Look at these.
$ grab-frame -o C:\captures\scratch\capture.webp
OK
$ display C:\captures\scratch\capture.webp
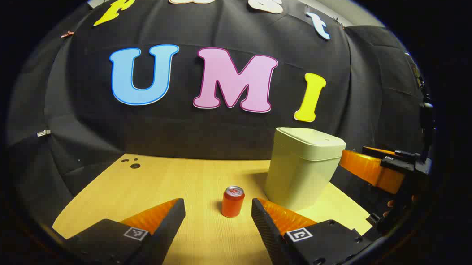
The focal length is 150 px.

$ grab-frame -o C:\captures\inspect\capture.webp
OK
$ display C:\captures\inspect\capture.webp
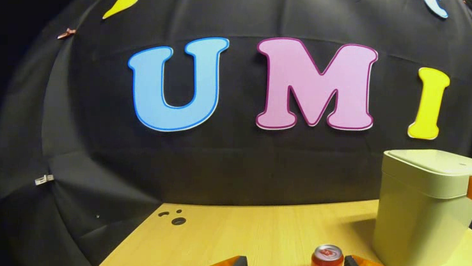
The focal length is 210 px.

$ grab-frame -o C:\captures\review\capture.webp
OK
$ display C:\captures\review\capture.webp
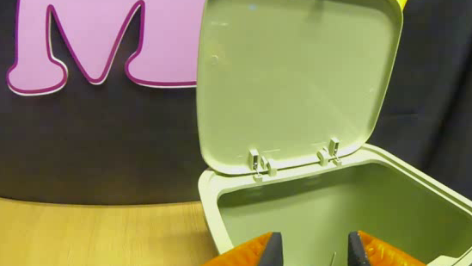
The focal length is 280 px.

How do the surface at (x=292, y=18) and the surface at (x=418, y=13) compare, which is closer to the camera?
the surface at (x=292, y=18)
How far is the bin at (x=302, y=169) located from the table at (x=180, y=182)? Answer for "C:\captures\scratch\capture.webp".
465 millimeters
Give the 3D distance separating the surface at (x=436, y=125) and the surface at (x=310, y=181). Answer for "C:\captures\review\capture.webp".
537 millimeters
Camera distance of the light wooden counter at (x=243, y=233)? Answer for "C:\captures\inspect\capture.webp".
541 millimeters
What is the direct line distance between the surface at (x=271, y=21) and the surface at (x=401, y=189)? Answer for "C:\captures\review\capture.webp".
235 millimeters
